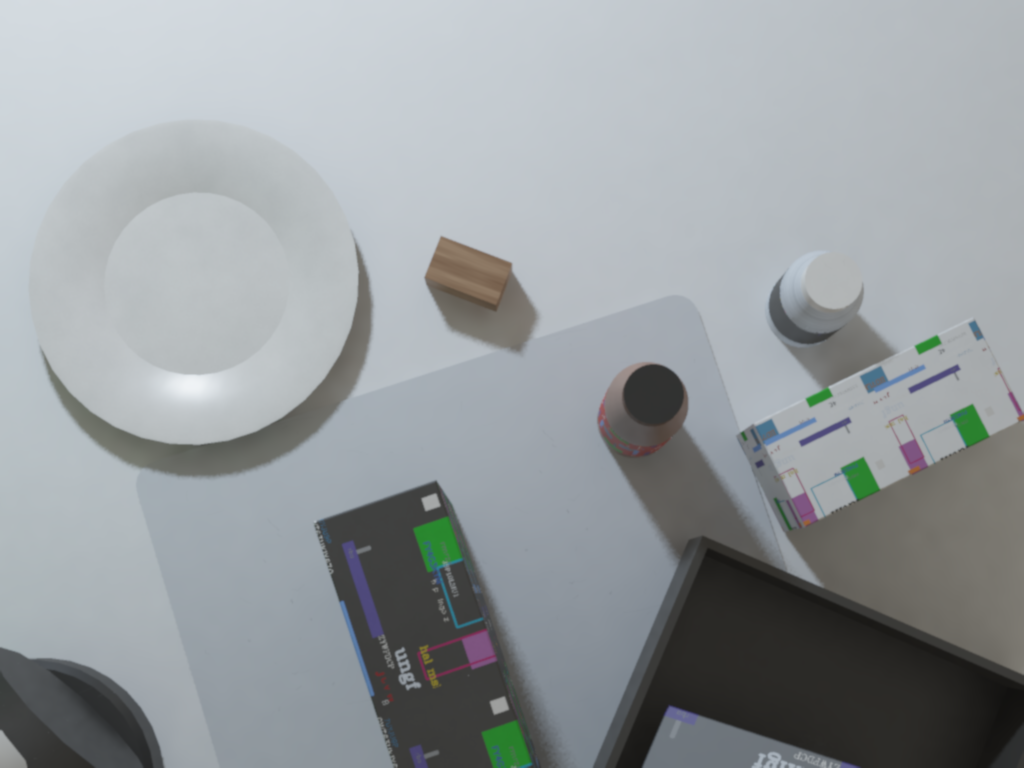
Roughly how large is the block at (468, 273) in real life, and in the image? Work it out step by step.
Actual span ≈ 4.5 cm
Opposite edges: (431, 259), (505, 287)
Apparent span = sqrt((505 - 431)^2 + (287 - 259)^2) = 79 px
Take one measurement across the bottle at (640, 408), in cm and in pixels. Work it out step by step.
Actual span ≈ 4.2 cm
Opposite edges: (613, 381), (670, 438)
Apparent span = sqrt((670 - 613)^2 + (438 - 381)^2) = 81 px
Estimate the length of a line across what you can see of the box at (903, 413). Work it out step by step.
Actual span ≈ 14.3 cm
Opposite edges: (760, 484), (999, 367)
Apparent span = sqrt((999 - 760)^2 + (484 - 367)^2) = 266 px
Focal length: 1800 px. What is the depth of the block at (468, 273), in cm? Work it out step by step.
Depth = focal length * actual span / apparent span = 1800 * 4.5 / 79 = 102.5 cm
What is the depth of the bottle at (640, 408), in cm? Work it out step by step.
Depth = focal length * actual span / apparent span = 1800 * 4.2 / 81 = 93.3 cm
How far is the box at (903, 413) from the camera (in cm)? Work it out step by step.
Depth = focal length * actual span / apparent span = 1800 * 14.3 / 266 = 96.8 cm
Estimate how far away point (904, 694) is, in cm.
100.4
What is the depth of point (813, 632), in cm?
100.8
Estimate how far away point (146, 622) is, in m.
1.01
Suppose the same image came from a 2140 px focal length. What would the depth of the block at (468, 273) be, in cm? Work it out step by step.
Depth = focal length * actual span / apparent span = 2140 * 4.5 / 79 = 121.9 cm
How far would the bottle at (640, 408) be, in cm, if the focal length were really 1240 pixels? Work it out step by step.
Depth = focal length * actual span / apparent span = 1240 * 4.2 / 81 = 64.3 cm
